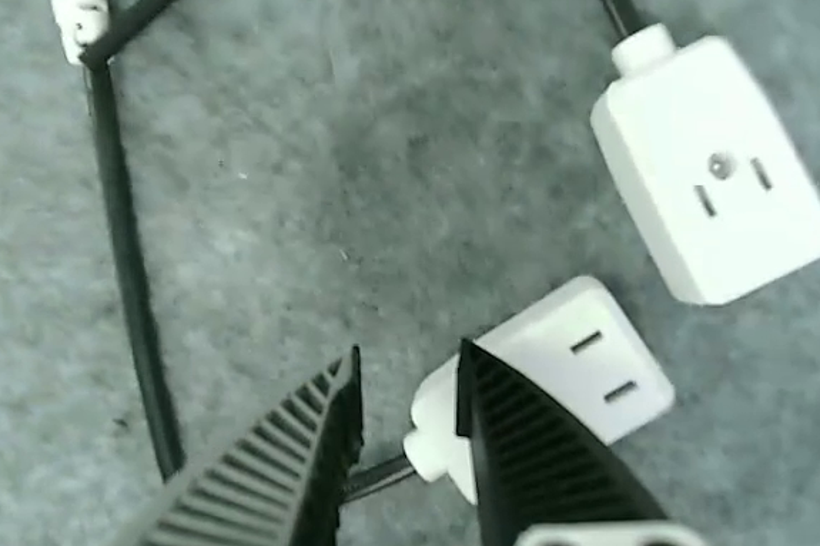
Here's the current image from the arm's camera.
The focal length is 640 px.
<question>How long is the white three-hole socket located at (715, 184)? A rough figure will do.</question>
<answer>2 in.</answer>
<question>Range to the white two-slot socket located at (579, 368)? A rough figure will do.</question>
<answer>5 in.</answer>
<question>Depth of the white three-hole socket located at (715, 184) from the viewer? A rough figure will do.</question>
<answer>5 in.</answer>
